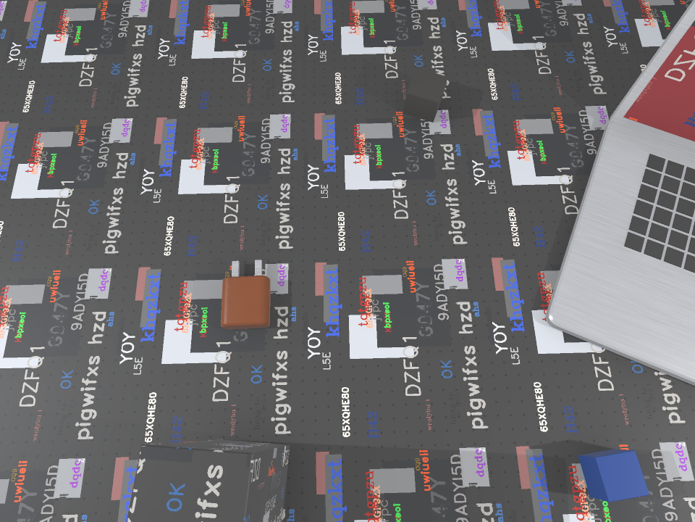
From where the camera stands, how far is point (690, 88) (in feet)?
1.515

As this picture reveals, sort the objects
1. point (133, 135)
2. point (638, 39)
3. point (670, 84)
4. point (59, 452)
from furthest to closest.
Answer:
point (638, 39), point (133, 135), point (670, 84), point (59, 452)

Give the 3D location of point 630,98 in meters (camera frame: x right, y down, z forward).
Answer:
(0.284, -0.163, 0.492)

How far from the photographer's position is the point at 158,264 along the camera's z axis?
483mm

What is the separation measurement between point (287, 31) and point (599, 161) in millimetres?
377

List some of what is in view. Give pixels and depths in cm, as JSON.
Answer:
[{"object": "plug", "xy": [245, 299], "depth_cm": 44.9}]

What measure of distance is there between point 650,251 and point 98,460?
21.28 inches

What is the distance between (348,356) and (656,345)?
0.913 ft

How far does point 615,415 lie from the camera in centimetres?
43.3

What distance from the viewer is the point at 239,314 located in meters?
0.445

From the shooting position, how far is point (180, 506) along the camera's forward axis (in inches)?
10.20

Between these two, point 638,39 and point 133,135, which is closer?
point 133,135

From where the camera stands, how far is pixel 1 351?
0.456 meters

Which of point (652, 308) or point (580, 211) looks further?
point (580, 211)

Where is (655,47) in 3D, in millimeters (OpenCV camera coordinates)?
(356, -246, 565)

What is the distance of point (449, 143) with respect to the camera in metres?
0.525

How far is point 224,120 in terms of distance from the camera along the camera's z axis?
0.537m

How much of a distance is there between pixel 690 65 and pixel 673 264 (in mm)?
183
